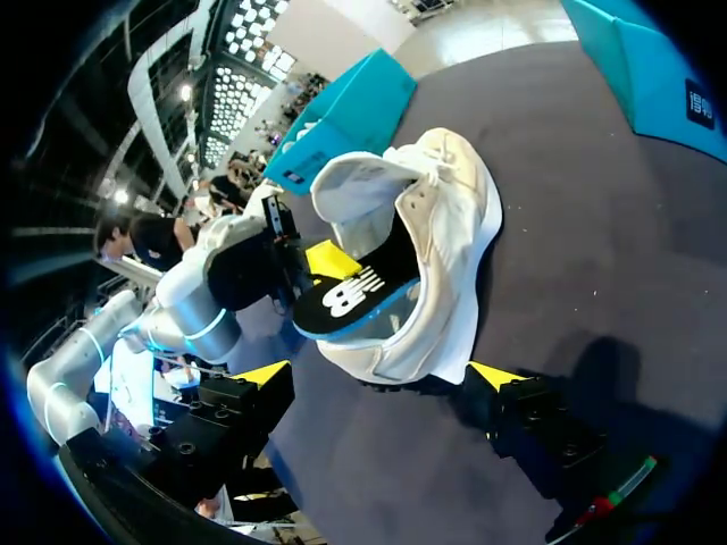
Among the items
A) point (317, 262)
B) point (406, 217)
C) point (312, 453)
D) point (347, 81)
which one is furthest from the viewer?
point (347, 81)

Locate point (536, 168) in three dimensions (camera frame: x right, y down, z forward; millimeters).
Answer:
(167, -118, 194)

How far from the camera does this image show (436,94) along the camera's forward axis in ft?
1.206

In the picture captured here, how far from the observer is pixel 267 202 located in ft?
0.662

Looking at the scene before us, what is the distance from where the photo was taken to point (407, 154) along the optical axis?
203 mm

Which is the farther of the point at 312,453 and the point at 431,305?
the point at 312,453

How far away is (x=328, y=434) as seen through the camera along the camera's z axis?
0.274 meters

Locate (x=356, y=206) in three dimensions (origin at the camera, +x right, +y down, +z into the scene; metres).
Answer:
(-0.017, -0.054, 0.169)

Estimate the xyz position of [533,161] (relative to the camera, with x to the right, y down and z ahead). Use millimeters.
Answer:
(168, -128, 199)

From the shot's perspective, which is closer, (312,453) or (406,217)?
(406,217)

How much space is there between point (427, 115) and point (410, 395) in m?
0.449

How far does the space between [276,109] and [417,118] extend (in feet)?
24.634

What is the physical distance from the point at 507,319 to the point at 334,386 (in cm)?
23.5

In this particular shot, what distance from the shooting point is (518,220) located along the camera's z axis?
7.80 inches

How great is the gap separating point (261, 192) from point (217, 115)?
6.542 metres

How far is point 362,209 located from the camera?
17.3 centimetres

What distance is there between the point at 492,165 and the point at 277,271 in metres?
0.268

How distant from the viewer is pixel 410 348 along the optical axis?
149 mm

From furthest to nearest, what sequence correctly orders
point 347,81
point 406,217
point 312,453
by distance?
1. point 347,81
2. point 312,453
3. point 406,217

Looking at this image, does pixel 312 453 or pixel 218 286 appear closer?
pixel 218 286

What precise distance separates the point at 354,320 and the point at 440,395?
0.432 ft

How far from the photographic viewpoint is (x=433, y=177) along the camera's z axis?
0.538 feet

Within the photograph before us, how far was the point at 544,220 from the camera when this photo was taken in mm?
178
